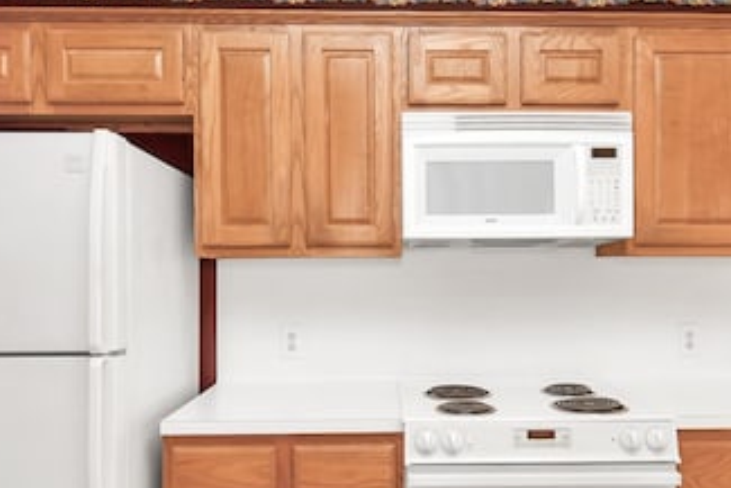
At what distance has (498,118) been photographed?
2.44 m

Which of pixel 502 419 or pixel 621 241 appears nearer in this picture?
pixel 502 419

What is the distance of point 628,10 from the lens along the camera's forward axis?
114 inches

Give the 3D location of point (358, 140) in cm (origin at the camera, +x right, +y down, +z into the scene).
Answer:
(-2, -34, 253)

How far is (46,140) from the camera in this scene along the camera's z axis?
6.45 feet

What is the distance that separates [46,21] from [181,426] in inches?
54.6

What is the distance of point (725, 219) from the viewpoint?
2522mm

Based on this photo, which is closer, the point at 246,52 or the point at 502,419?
the point at 502,419

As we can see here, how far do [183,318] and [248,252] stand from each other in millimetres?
336

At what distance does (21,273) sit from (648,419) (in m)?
1.74

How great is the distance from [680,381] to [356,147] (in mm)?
1486

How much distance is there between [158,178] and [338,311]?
2.75 feet

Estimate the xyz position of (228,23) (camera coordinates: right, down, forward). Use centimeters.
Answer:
(-44, -72, 253)

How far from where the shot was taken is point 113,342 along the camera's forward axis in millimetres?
1974

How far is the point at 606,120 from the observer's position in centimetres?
244

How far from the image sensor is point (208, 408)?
7.69 feet

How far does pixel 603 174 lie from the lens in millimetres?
2417

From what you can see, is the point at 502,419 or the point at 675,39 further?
the point at 675,39

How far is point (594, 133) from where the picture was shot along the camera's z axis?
7.99 feet

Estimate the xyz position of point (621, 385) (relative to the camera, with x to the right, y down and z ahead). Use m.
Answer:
(0.92, 0.51, 2.67)

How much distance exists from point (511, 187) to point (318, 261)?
0.80 metres
